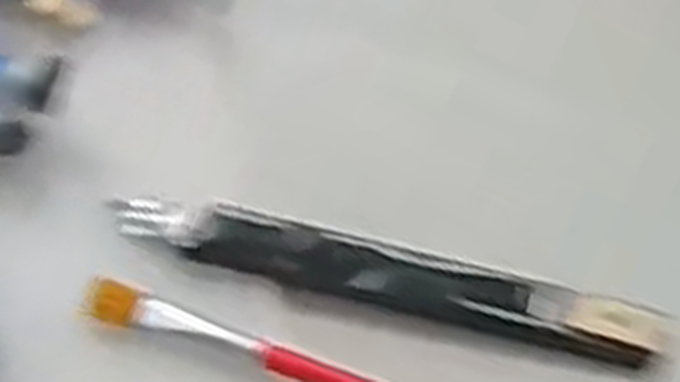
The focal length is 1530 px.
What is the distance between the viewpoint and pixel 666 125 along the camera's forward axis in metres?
0.42

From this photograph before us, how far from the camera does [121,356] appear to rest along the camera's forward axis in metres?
0.37

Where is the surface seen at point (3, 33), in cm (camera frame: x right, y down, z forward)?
(-8.9, -4.2, 41.5)

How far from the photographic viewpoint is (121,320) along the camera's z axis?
36.9 centimetres

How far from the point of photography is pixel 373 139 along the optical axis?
1.379 ft

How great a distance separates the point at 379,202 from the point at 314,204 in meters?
0.02

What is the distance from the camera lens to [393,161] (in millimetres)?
420

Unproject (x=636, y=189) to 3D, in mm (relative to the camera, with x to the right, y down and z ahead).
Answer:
(82, 0, 420)

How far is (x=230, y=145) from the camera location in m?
0.41

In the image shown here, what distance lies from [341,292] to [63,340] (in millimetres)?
69

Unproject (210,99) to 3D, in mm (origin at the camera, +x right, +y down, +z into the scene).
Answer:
(-34, -24, 413)

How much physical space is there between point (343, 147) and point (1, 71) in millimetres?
92

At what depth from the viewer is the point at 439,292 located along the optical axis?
380mm

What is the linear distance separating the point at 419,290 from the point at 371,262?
0.046ft

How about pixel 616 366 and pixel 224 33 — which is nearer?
pixel 616 366

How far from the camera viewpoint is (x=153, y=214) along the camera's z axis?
1.249 feet

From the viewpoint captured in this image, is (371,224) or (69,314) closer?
(69,314)

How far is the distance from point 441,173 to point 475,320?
0.05 metres

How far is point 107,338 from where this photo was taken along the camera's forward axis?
0.37 metres

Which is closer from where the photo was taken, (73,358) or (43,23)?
(73,358)
